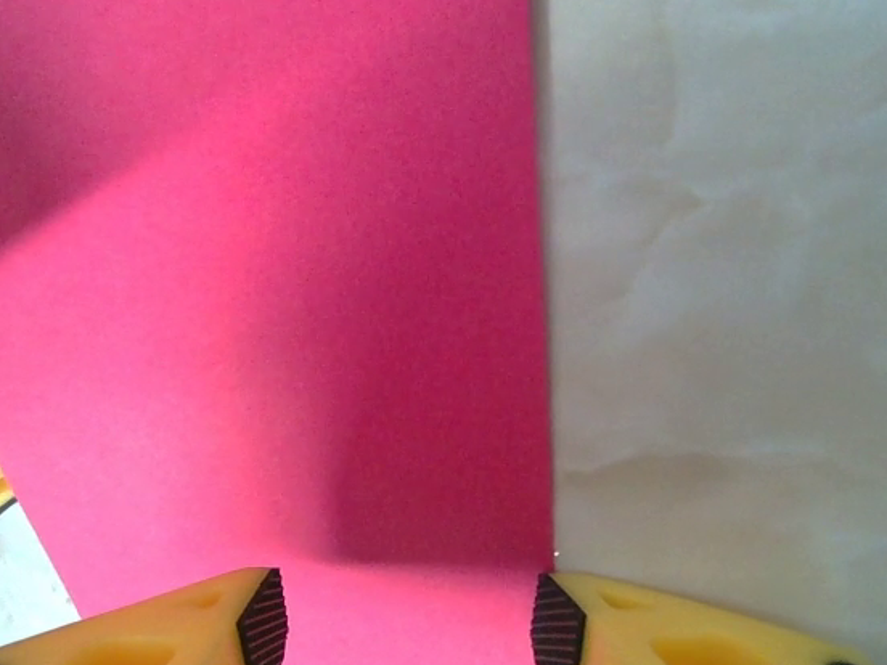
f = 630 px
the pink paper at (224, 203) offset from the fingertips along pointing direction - 1.3 in
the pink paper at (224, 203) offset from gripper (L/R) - Left by 1.2 in
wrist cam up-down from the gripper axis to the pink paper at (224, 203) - Up by 2.0 in
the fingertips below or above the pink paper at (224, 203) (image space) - Below
